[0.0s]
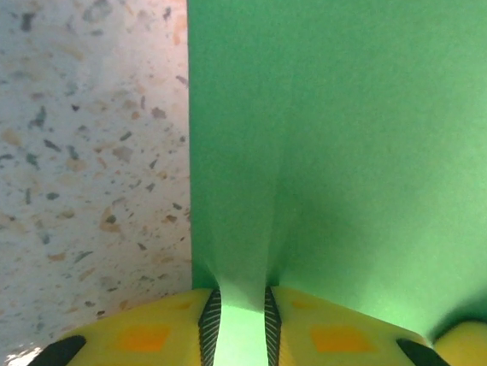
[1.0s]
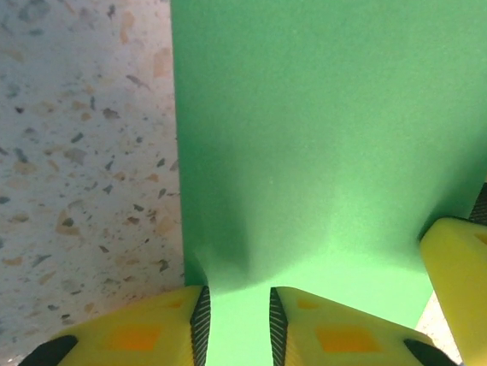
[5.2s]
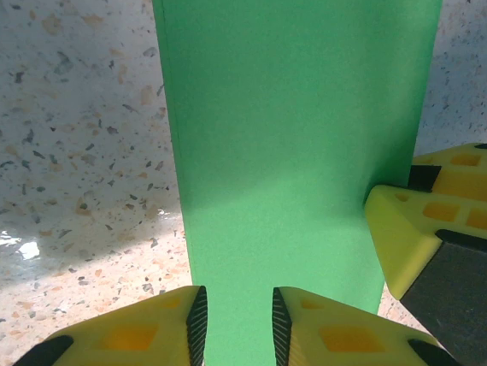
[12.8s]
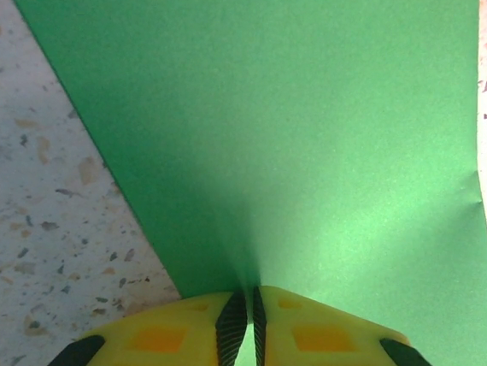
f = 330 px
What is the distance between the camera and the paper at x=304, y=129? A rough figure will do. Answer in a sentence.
The camera is 8 centimetres from the paper at x=304, y=129.
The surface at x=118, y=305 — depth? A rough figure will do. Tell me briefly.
Looks like 8 centimetres.
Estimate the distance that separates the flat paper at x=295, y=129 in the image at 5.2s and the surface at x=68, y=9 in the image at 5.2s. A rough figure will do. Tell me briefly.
roughly 8 centimetres
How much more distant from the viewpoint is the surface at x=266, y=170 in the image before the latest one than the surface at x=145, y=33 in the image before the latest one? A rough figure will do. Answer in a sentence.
The surface at x=266, y=170 in the image before the latest one is 3 centimetres farther back.
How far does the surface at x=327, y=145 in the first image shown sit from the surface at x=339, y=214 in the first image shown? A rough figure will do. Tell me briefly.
About 2 centimetres.
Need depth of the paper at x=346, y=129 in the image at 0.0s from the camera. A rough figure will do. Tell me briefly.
8 centimetres from the camera.
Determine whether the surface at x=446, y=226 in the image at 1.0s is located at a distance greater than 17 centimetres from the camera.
no
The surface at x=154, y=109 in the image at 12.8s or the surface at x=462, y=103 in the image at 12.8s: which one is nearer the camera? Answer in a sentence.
The closer one is the surface at x=154, y=109 in the image at 12.8s.
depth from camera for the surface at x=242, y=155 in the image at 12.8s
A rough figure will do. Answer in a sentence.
I'd say 7 centimetres.
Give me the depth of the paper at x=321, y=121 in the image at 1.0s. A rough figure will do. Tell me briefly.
Roughly 8 centimetres from the viewpoint.
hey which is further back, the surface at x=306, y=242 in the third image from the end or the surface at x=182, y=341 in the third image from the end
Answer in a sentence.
The surface at x=306, y=242 in the third image from the end, it's more distant.
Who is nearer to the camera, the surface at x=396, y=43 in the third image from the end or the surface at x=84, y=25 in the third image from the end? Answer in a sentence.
The surface at x=84, y=25 in the third image from the end is in front.
